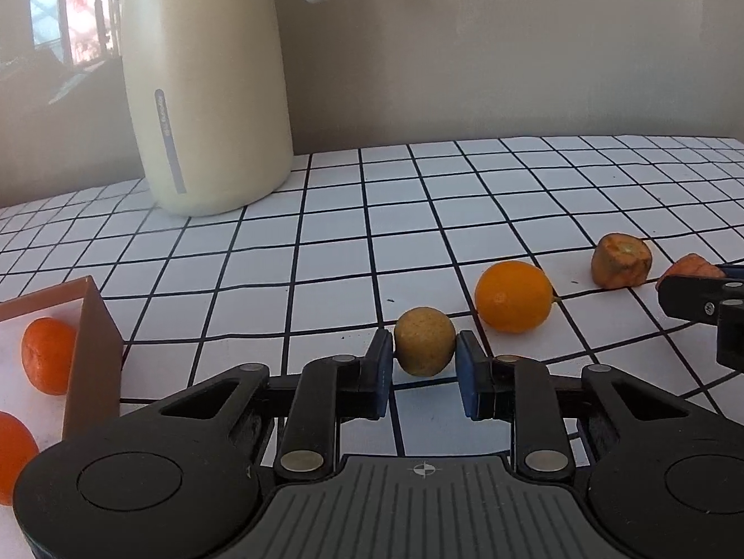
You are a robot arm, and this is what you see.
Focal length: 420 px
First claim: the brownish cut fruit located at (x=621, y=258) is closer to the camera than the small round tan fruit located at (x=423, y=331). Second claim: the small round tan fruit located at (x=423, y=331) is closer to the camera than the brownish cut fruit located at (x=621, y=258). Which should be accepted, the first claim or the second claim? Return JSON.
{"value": "the second claim"}

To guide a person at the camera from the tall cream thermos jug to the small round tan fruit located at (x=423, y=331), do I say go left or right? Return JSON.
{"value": "right"}

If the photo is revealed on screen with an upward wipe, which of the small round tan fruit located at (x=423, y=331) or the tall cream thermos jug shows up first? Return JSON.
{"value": "the small round tan fruit"}

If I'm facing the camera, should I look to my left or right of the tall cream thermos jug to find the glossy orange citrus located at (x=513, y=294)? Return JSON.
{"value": "left"}

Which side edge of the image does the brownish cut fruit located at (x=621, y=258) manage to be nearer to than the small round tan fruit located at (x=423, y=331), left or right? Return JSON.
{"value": "right"}

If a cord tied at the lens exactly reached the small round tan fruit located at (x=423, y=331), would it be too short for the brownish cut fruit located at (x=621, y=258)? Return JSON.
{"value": "yes"}

